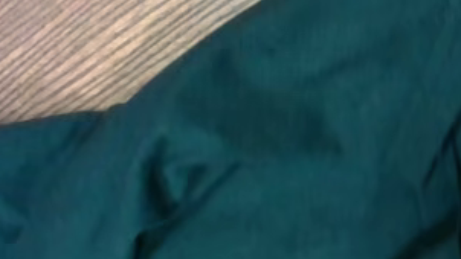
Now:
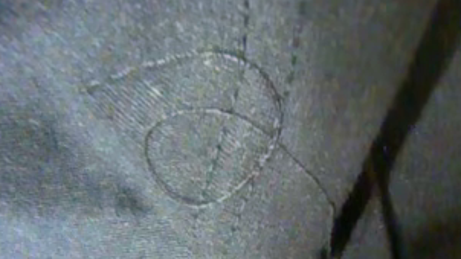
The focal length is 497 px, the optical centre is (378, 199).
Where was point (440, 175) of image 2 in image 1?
out of view
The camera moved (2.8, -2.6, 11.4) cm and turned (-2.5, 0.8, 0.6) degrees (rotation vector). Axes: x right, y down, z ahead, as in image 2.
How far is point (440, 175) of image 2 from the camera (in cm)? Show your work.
Same point in image 1: out of view, so can't triangulate
Depth by eye: about 8.6 cm
